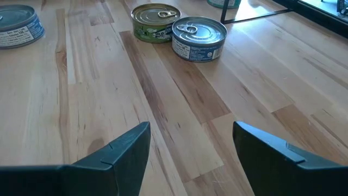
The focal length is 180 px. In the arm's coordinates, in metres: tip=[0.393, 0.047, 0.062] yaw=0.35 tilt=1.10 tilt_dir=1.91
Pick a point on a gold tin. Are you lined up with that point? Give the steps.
Gold tin: pixel (156, 22)
Where the gripper would land if lowered vertically: (187, 172)
Offset right in the picture ≈ -0.045 m
Offset up in the picture ≈ 0.224 m
Picture right, in the arm's axes = (cos(yaw), sin(yaw)) = (cos(0.35), sin(0.35)) = (0.939, 0.343)
Picture up, in the arm's axes = (-sin(yaw), cos(yaw)) = (-0.343, 0.939)
Move = offset right · picture right + offset up · picture up = -0.045 · (0.939, 0.343) + 0.224 · (-0.343, 0.939) = (-0.119, 0.195) m
Target = tip + move = (0.393, 0.047) + (-0.119, 0.195) = (0.274, 0.242) m
Length of the move = √((-0.119)² + 0.195²) = 0.228 m
Lined up (within 0.02 m)? 0.228 ≥ 0.02, so no
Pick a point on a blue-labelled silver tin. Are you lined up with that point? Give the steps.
Blue-labelled silver tin: pixel (199, 37)
Where the gripper would land if lowered vertically: (187, 172)
Offset right in the picture ≈ 0.023 m
Offset up in the picture ≈ 0.186 m
Picture right, in the arm's axes = (cos(yaw), sin(yaw)) = (cos(0.35), sin(0.35)) = (0.939, 0.343)
Picture up, in the arm's axes = (-sin(yaw), cos(yaw)) = (-0.343, 0.939)
Move = offset right · picture right + offset up · picture up = 0.023 · (0.939, 0.343) + 0.186 · (-0.343, 0.939) = (-0.042, 0.183) m
Target = tip + move = (0.393, 0.047) + (-0.042, 0.183) = (0.351, 0.230) m
Length of the move = √((-0.042)² + 0.183²) = 0.188 m
Lined up (within 0.02 m)? 0.188 ≥ 0.02, so no
